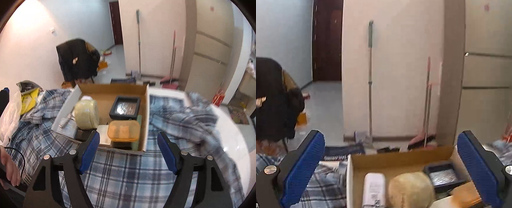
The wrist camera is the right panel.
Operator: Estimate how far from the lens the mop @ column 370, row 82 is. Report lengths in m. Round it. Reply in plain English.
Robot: It's 1.6m away.
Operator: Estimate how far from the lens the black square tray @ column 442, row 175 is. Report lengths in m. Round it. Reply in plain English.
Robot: It's 0.3m away.
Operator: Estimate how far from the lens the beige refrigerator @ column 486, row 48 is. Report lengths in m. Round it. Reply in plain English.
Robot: It's 1.1m away.
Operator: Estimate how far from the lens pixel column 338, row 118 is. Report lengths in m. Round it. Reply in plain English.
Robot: It's 2.4m away.
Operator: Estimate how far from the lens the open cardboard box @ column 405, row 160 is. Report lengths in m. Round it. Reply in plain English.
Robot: It's 0.4m away.
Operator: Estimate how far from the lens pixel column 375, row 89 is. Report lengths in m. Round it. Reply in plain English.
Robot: It's 1.7m away.
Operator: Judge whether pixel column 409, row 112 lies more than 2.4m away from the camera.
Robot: No
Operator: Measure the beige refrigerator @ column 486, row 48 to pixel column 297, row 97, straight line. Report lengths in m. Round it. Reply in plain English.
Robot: roughly 1.5m
